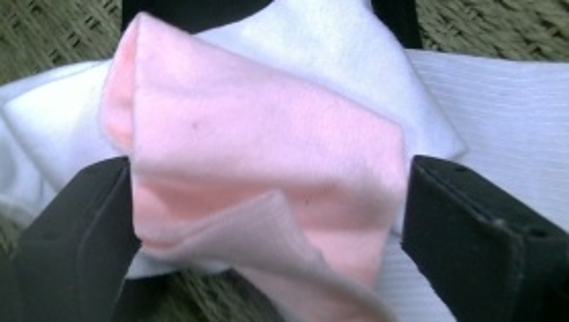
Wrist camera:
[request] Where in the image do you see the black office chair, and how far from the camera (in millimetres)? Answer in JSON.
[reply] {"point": null, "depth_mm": null}
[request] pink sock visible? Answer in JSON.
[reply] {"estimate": true}
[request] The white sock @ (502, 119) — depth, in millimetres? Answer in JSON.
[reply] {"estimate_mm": 166}
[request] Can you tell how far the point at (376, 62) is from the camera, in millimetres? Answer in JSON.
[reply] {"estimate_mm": 152}
